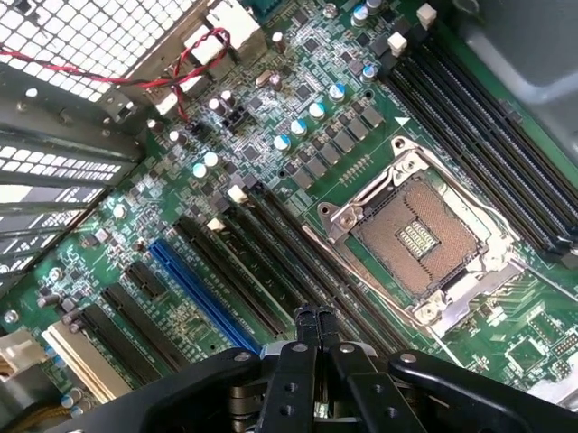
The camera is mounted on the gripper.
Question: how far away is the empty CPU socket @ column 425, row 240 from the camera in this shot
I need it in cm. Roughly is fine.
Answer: It's 20 cm away.

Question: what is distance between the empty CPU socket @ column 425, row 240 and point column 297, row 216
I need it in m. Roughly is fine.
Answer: Roughly 0.07 m in a straight line.

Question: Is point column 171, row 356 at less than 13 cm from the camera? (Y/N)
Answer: N.

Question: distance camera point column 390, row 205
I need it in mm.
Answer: Maybe 200 mm.

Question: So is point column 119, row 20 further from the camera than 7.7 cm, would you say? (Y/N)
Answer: Y.

